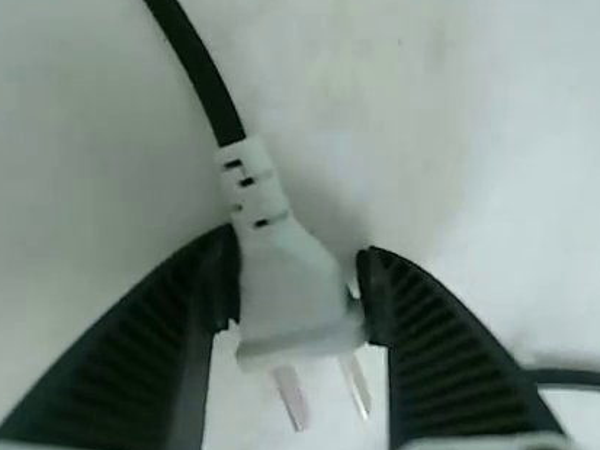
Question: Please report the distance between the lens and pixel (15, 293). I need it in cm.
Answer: 13.6

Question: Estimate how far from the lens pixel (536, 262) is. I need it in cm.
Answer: 14.0

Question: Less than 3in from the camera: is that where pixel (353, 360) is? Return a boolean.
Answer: False

